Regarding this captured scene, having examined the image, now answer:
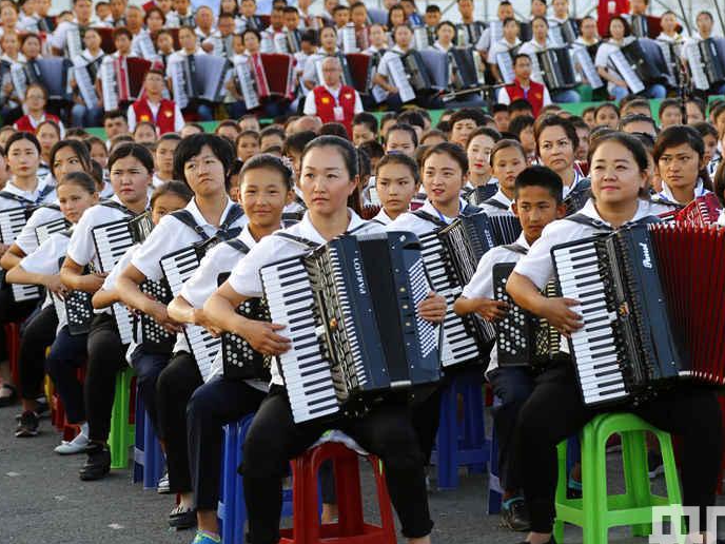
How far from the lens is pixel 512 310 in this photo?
5.48 meters

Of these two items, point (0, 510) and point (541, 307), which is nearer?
point (541, 307)

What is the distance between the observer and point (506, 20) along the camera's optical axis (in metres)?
17.3

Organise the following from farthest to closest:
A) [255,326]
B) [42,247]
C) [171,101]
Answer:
[171,101] > [42,247] > [255,326]

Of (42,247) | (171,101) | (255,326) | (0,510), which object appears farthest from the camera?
(171,101)

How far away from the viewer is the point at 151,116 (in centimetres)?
1468

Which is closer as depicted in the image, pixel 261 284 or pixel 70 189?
pixel 261 284

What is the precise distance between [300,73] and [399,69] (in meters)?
1.23

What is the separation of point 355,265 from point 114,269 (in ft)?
6.80

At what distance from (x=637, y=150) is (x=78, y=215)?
10.7ft

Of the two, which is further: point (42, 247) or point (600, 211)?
point (42, 247)

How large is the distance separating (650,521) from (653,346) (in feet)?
2.29

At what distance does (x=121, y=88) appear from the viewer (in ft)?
50.9

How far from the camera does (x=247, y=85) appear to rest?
1604 cm

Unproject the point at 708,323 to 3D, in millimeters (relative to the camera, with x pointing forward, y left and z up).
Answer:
(4917, -1129, -167)

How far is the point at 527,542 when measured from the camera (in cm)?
512

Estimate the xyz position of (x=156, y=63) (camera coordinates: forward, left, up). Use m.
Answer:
(15.61, 2.14, 2.16)

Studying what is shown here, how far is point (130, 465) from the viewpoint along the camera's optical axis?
6.93 metres

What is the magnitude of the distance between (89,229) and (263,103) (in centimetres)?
971

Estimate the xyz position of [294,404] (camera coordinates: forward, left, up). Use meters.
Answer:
(4.61, 0.21, -0.40)

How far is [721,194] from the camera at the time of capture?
5.84 metres

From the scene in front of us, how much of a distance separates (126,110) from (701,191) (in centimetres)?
933

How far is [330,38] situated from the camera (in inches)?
644
